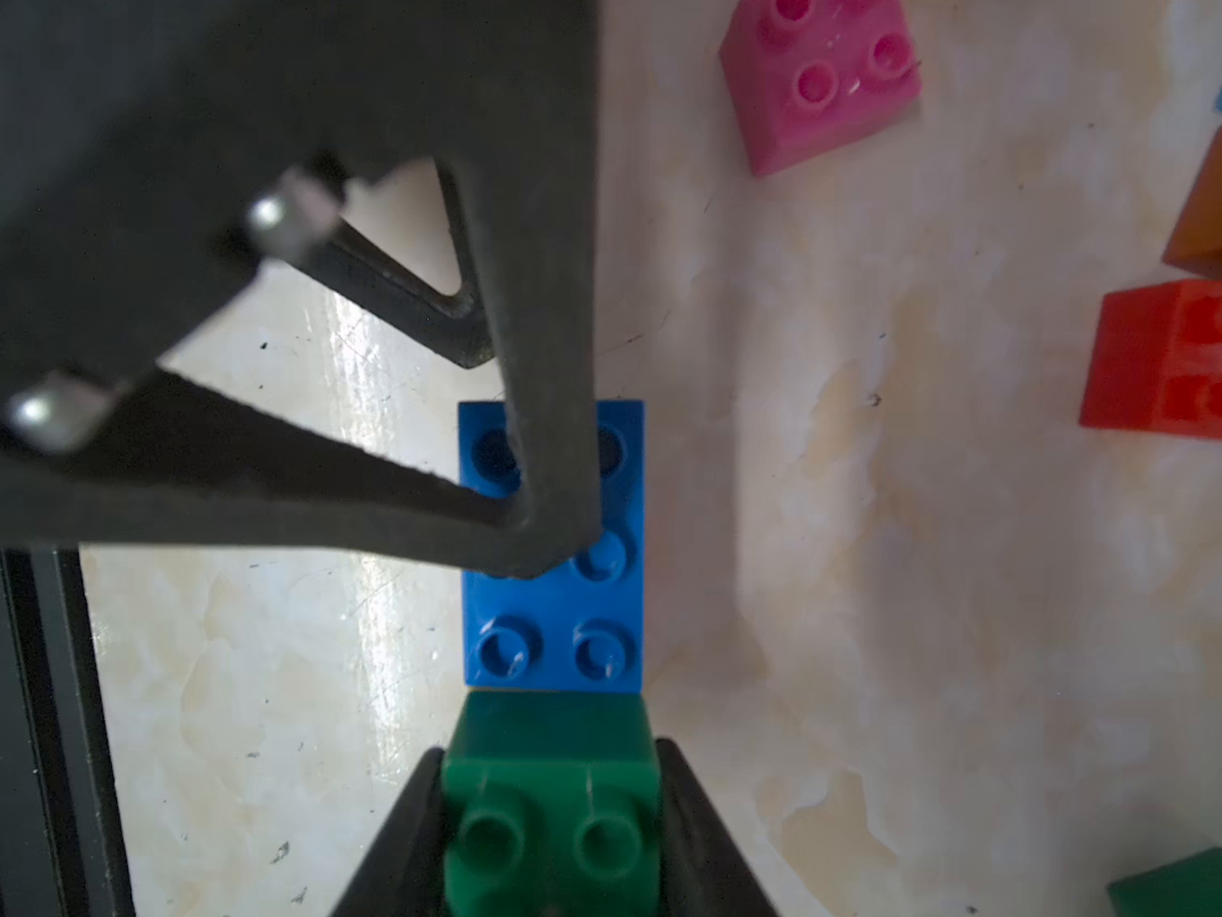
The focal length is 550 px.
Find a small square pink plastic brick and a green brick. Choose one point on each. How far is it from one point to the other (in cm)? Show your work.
Small square pink plastic brick: pixel (815, 51), depth ~ 11.8 cm
Green brick: pixel (553, 766), depth ~ 7.8 cm
Gap in the image plane ~ 13.6 cm
Depth gap = 11.8 - 7.8 = 4.0 cm
Straight-line distance = sqrt(gap in the image plane**2 + depth gap**2) = sqrt(13.6**2 + 4.0**2) = 14.2 cm
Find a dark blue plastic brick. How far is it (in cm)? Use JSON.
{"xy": [553, 631], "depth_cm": 9.3}
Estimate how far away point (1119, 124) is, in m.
0.135
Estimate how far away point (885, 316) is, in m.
0.142
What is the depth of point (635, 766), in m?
0.078
